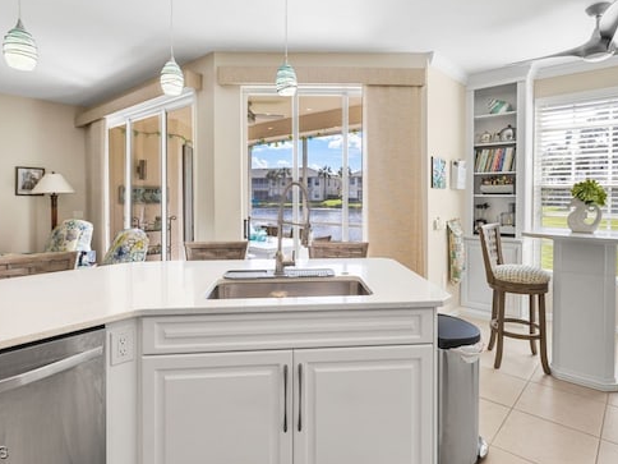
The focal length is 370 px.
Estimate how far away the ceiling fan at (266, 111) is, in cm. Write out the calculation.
Edge pixels: (246, 113), (286, 113)
Physical size ≈ 39.5 cm
Size in the image = 286 - 246 = 40 px
Distance from the camera = focal length * physical size / size in the image = 370 * 39.5 / 40 = 365.4 cm
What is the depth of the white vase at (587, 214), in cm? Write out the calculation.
Edge pixels: (576, 199), (576, 233)
Physical size ≈ 24.7 cm
Size in the image = 233 - 199 = 34 px
Distance from the camera = focal length * physical size / size in the image = 370 * 24.7 / 34 = 268.8 cm
